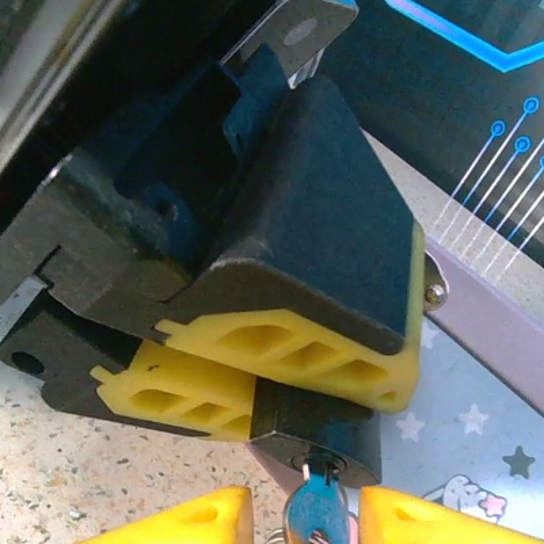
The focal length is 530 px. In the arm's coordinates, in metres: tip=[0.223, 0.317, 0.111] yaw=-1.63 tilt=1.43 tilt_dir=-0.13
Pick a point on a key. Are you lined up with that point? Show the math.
Key: at (314, 518)
Where the gripper would land, going straight down: (297, 525)
Gap right in the picture ≈ 0.003 m
Gap up in the picture ≈ 0.002 m
Picture right, in the arm's axes = (cos(yaw), sin(yaw)) = (cos(-1.63), sin(-1.63)) = (-0.059, -0.998)
Picture up, in the arm's axes = (-sin(yaw), cos(yaw)) = (0.998, -0.059)
Move = gap right · picture right + gap up · picture up = 0.003 · (-0.059, -0.998) + 0.002 · (0.998, -0.059) = (0.002, -0.003) m
New position = tip + move = (0.223, 0.317) + (0.002, -0.003) = (0.225, 0.314) m
Length of the move = √(0.002² + (-0.003)²) = 0.004 m
Lined up (within 0.02 m)? 0.004 < 0.02, so yes
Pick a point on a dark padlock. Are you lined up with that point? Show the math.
Dark padlock: at (316, 428)
Where the gripper would land, going straight down: (297, 525)
Gap right in the picture ≈ -0.001 m
Gap up in the picture ≈ 0.014 m
Picture right, in the arm's axes = (cos(yaw), sin(yaw)) = (cos(-1.63), sin(-1.63)) = (-0.059, -0.998)
Picture up, in the arm's axes = (-sin(yaw), cos(yaw)) = (0.998, -0.059)
Move = gap right · picture right + gap up · picture up = -0.001 · (-0.059, -0.998) + 0.014 · (0.998, -0.059) = (0.014, 0.000) m
New position = tip + move = (0.223, 0.317) + (0.014, 0.000) = (0.237, 0.317) m
Length of the move = √(0.014² + 0.000²) = 0.014 m
Lined up (within 0.02 m)? 0.014 < 0.02, so yes
